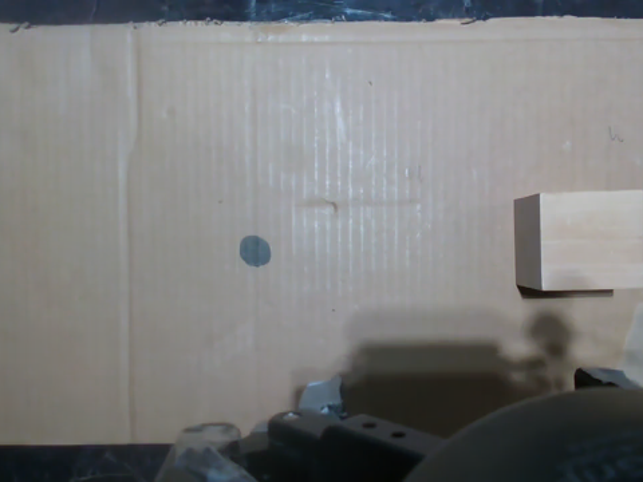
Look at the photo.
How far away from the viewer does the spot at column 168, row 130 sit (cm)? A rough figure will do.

43 centimeters

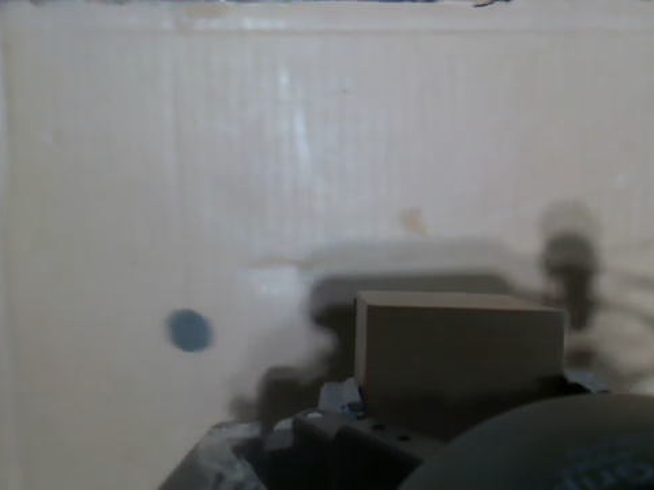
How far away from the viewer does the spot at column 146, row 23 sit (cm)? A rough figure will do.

29 centimeters

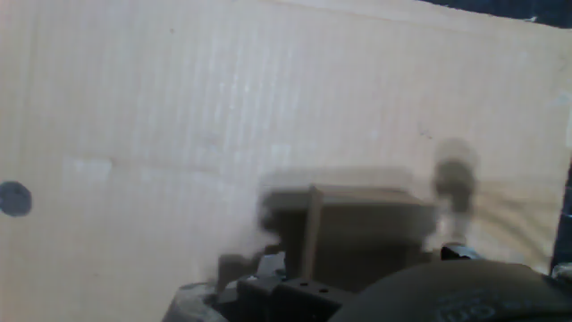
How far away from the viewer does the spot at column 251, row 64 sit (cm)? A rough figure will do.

24 centimeters

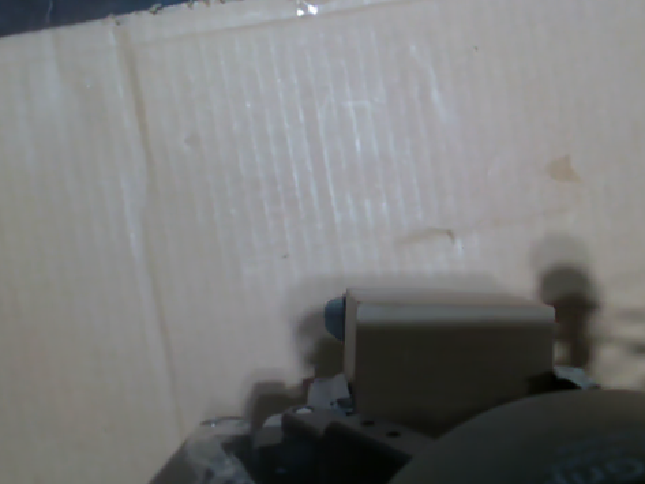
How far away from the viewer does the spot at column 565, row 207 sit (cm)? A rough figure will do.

29 centimeters

